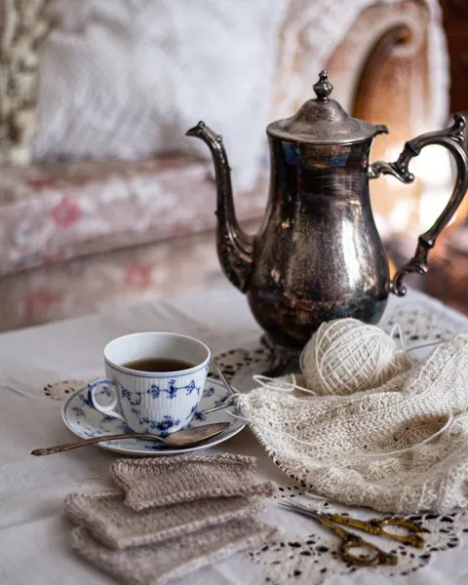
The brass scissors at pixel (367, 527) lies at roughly 79.5 centimeters from the camera.
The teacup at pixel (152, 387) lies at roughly 87.3 centimeters from the camera.
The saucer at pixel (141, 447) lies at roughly 88.0 centimeters from the camera.
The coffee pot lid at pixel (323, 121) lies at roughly 96.7 centimeters from the camera.
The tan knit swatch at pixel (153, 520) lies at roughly 77.8 centimeters from the camera.
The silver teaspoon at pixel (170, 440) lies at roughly 88.2 centimeters from the camera.
